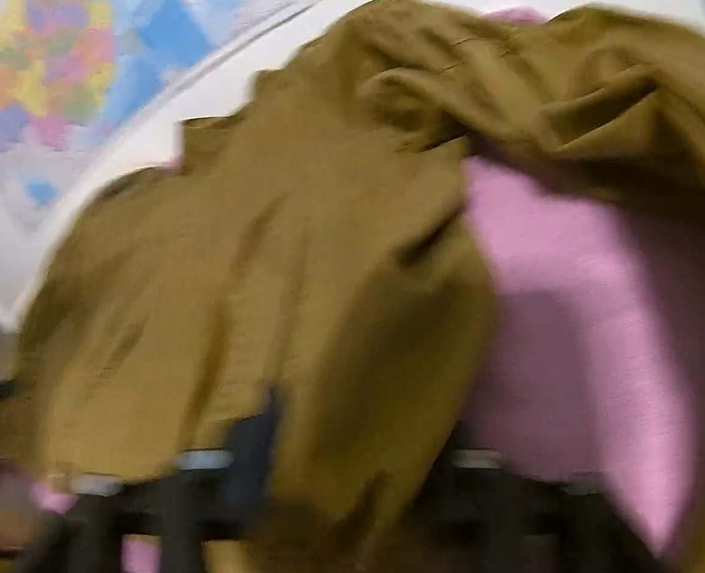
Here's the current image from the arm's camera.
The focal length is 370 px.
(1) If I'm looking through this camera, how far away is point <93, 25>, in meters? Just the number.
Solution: 0.381
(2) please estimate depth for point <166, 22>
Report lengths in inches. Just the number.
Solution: 15.8
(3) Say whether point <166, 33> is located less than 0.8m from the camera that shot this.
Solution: Yes.
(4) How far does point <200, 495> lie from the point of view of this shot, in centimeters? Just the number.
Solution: 7.1
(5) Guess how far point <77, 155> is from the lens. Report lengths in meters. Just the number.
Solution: 0.574
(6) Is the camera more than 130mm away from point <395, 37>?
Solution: Yes.
